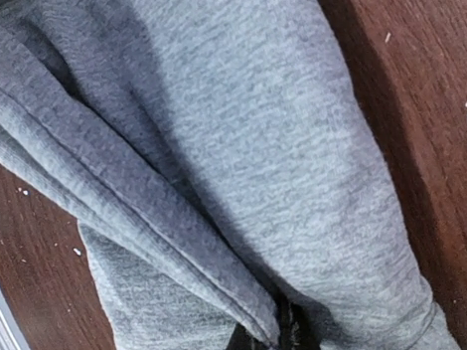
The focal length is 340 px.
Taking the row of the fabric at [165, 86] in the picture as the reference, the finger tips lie below it.
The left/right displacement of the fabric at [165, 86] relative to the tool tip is 29 millimeters left.
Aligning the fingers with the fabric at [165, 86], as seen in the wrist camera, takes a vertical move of 65 millimeters up.
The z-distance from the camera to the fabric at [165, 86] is 86 millimeters.
